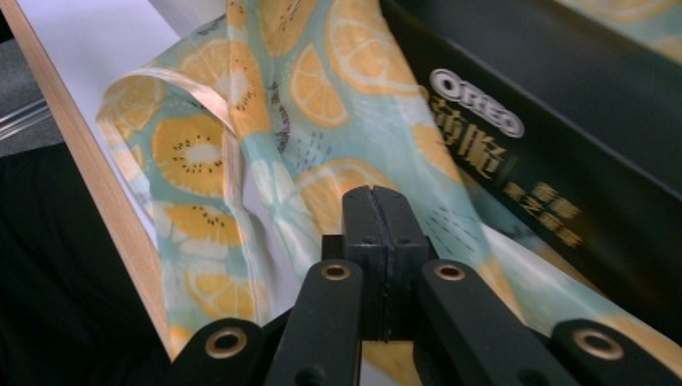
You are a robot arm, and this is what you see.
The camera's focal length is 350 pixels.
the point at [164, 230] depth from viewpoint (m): 0.123
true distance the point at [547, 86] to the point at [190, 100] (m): 0.138
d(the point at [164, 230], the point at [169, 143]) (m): 0.050
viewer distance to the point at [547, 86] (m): 0.110
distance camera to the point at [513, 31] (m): 0.124
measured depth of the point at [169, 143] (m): 0.155
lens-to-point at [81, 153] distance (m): 0.187
